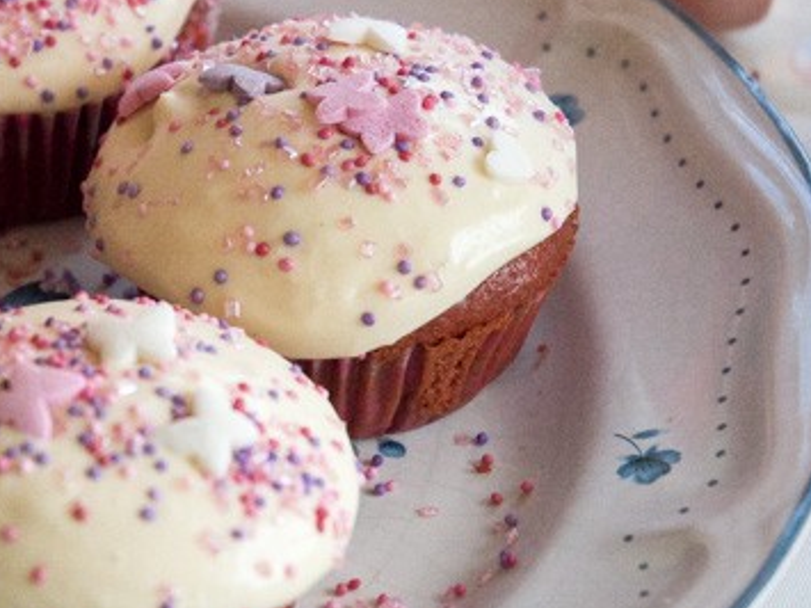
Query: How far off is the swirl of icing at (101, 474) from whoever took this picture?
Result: about 39 centimeters
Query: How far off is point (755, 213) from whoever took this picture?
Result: about 47 centimeters
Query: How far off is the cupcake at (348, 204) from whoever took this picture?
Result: about 44 centimeters
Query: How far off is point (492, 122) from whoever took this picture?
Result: about 46 centimeters
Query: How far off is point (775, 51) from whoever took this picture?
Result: about 54 centimeters
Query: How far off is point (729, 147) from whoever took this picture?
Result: about 48 centimeters
